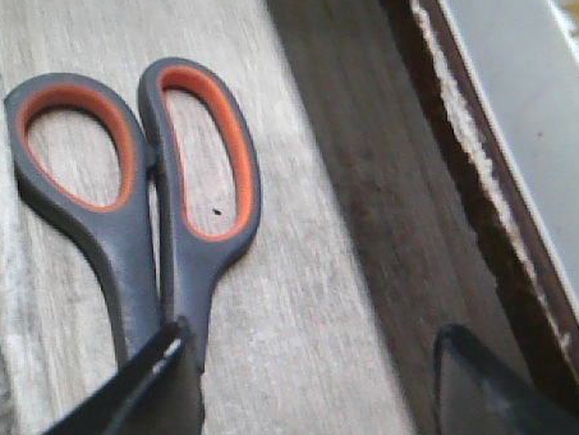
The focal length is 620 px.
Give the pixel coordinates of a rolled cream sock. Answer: Rolled cream sock not found.
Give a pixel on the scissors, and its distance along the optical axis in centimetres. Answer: [154, 188], 20.3 cm
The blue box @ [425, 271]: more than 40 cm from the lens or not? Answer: Not in this picture.
